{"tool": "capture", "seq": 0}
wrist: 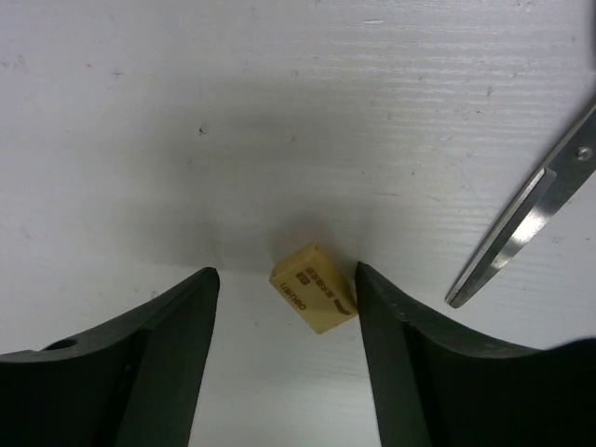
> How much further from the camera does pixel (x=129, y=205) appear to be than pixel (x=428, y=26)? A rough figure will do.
The depth gap between pixel (x=428, y=26) and the farther pixel (x=129, y=205) is 0.04 m.
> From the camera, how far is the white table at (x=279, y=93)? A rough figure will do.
Relative to the camera, the white table at (x=279, y=93) sits at a depth of 0.13 m.
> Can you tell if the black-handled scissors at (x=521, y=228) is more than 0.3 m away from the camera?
nope
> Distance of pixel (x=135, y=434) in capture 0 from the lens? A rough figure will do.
From where the picture was taken, pixel (x=135, y=434) in capture 0 is about 0.07 m away.
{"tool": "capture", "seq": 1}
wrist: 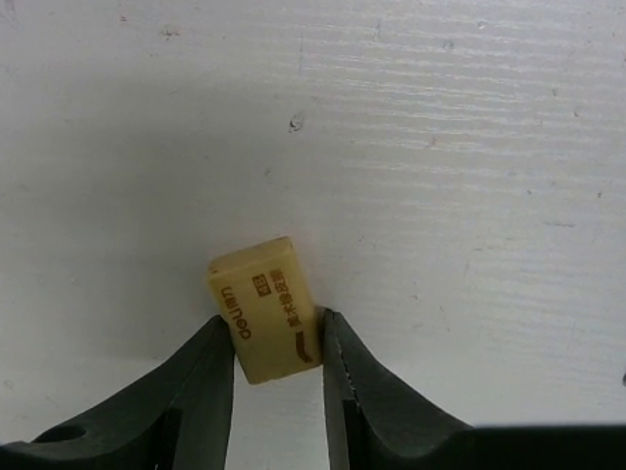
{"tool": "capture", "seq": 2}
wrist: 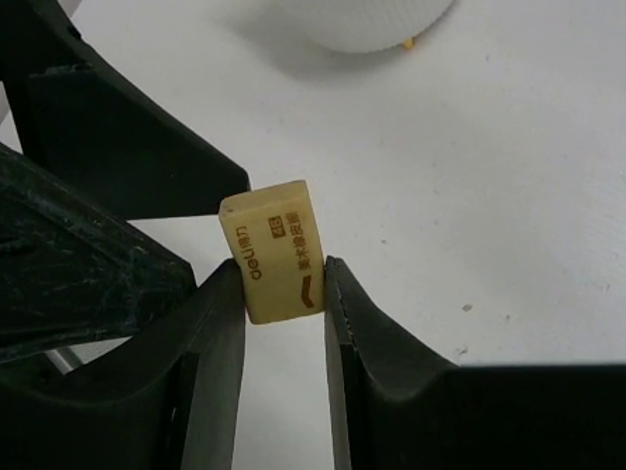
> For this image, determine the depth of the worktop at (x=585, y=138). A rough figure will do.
The camera is separated from the worktop at (x=585, y=138) by 0.34 m.
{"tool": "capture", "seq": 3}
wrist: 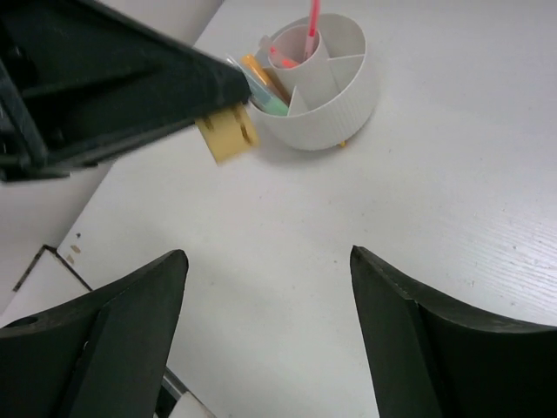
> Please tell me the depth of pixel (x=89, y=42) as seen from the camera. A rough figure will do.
The camera is separated from pixel (x=89, y=42) by 0.13 m.
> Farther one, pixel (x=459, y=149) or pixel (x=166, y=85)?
For pixel (x=459, y=149) versus pixel (x=166, y=85), the deeper object is pixel (x=459, y=149).
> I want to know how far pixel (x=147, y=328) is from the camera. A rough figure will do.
As far as I can tell, pixel (x=147, y=328) is 0.11 m from the camera.
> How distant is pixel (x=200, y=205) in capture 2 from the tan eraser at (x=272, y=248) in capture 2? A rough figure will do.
The distance separating the tan eraser at (x=272, y=248) in capture 2 and pixel (x=200, y=205) in capture 2 is roughly 0.06 m.
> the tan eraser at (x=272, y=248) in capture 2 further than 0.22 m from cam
nope
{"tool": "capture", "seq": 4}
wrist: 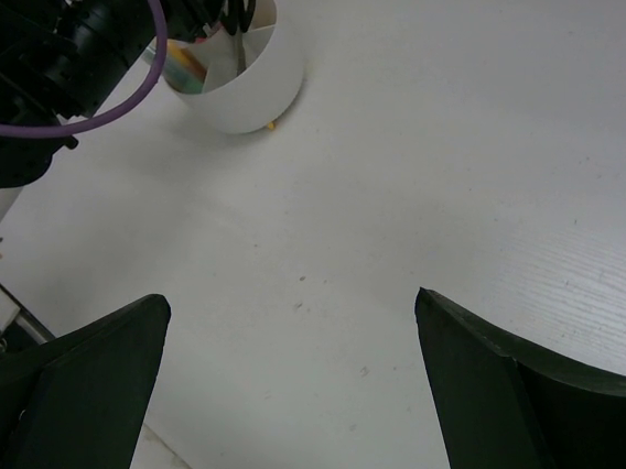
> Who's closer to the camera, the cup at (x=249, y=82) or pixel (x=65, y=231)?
Between the cup at (x=249, y=82) and pixel (x=65, y=231), the lens is nearest to the cup at (x=249, y=82).
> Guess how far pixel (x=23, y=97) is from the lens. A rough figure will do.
Measured from the camera, pixel (x=23, y=97) is 0.29 m away.
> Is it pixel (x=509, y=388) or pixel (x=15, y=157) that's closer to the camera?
Between pixel (x=509, y=388) and pixel (x=15, y=157), the one that comes first in depth is pixel (x=509, y=388).
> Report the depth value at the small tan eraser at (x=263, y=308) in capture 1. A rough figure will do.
The scene depth at the small tan eraser at (x=263, y=308) in capture 1 is 0.14 m.
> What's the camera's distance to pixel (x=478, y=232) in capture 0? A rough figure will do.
Relative to the camera, pixel (x=478, y=232) in capture 0 sits at a depth of 0.14 m.
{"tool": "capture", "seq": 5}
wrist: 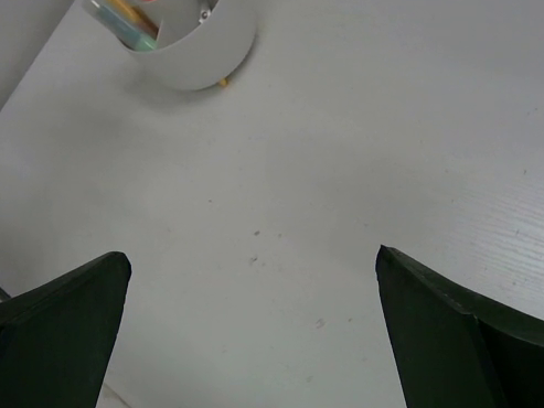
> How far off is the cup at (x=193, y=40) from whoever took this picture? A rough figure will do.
Seen from the camera, the cup at (x=193, y=40) lies at a depth of 0.44 m.
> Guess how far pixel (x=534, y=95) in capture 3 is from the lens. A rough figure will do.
Seen from the camera, pixel (x=534, y=95) in capture 3 lies at a depth of 0.36 m.
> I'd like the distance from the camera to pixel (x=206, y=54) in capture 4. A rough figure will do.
The depth of pixel (x=206, y=54) in capture 4 is 0.45 m.
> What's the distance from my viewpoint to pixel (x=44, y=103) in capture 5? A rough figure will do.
As far as I can tell, pixel (x=44, y=103) in capture 5 is 0.65 m from the camera.
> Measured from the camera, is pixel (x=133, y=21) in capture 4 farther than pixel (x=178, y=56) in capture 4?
nope
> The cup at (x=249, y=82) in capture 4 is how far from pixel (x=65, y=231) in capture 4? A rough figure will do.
The vector from pixel (x=65, y=231) in capture 4 to the cup at (x=249, y=82) in capture 4 has a length of 0.36 m.
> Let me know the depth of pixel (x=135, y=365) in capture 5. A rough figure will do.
Pixel (x=135, y=365) in capture 5 appears at a camera distance of 0.43 m.
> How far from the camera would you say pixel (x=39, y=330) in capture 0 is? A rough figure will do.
The estimated depth of pixel (x=39, y=330) in capture 0 from the camera is 0.19 m.
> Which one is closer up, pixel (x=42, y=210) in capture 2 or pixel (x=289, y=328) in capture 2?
Between pixel (x=42, y=210) in capture 2 and pixel (x=289, y=328) in capture 2, the one that comes first in depth is pixel (x=42, y=210) in capture 2.
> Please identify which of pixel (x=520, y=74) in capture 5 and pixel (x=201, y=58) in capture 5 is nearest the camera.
Comparing how far pixel (x=520, y=74) in capture 5 and pixel (x=201, y=58) in capture 5 are from the camera, the nearer is pixel (x=520, y=74) in capture 5.
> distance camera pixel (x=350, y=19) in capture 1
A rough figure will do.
Relative to the camera, pixel (x=350, y=19) in capture 1 sits at a depth of 0.13 m.
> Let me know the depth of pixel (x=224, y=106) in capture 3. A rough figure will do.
The distance from the camera to pixel (x=224, y=106) in capture 3 is 0.14 m.
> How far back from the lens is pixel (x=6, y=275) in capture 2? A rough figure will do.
The range from the camera to pixel (x=6, y=275) in capture 2 is 0.11 m.
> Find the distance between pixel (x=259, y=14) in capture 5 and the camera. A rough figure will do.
Pixel (x=259, y=14) in capture 5 sits 0.54 m from the camera.
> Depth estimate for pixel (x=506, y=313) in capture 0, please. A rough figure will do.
Looking through the camera, pixel (x=506, y=313) in capture 0 is about 0.15 m away.
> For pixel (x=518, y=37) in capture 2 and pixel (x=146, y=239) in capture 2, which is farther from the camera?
Ranking pixel (x=518, y=37) in capture 2 and pixel (x=146, y=239) in capture 2 by depth, the farther comes out as pixel (x=518, y=37) in capture 2.
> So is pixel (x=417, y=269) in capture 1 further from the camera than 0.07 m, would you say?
yep
